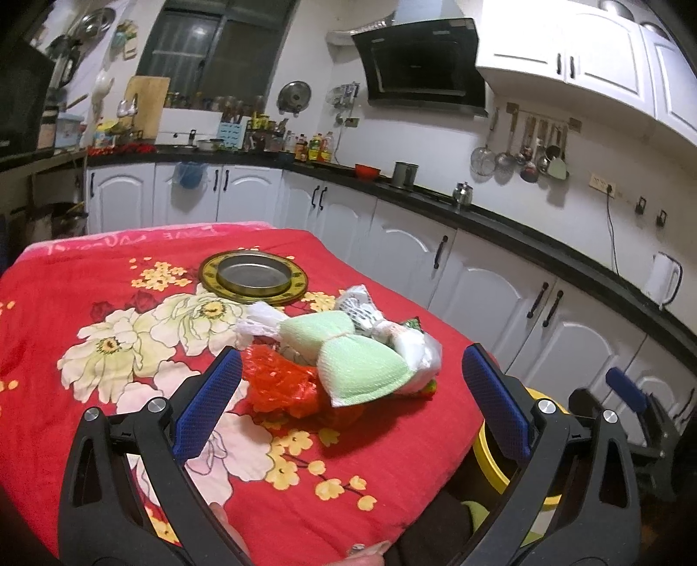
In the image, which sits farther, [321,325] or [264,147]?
[264,147]

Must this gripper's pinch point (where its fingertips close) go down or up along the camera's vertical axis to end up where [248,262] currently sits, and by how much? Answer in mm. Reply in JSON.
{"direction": "up", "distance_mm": 63}

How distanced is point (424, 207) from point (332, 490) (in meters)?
0.94

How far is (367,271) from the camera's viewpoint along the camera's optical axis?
1219mm

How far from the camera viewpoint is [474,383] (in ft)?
0.31

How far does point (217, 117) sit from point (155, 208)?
0.94 m

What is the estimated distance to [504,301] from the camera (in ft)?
2.55

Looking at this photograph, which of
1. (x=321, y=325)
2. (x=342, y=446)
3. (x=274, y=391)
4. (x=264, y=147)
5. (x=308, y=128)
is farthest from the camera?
(x=308, y=128)

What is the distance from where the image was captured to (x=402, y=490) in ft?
0.60

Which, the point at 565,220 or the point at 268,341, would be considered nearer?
the point at 268,341

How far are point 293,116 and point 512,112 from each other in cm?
172.0

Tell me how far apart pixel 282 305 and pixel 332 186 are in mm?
1049

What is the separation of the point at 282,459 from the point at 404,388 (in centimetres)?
14.1

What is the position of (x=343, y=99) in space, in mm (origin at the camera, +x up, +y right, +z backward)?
(1488, -41, -1896)

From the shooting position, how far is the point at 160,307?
301mm

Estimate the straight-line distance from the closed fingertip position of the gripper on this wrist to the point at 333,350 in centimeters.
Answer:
10.3

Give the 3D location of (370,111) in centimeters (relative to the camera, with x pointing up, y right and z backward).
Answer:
(125.8, 16.5, -176.0)

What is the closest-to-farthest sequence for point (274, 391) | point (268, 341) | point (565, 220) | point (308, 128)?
point (274, 391), point (268, 341), point (565, 220), point (308, 128)

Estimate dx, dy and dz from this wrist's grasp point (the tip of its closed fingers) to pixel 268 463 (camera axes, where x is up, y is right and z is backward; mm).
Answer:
(-122, -66, -47)

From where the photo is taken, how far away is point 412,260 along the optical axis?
1031 mm

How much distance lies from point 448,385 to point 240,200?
5.122 ft

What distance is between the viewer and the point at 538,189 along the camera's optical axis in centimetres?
104.8

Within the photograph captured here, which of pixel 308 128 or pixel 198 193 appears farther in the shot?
pixel 308 128

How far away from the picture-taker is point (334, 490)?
171 mm

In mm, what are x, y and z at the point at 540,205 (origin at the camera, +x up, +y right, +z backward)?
(360, 964, -1057)

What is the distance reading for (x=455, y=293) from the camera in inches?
35.99

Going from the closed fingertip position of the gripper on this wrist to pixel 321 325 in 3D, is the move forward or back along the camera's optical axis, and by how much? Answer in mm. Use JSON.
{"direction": "forward", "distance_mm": 134}
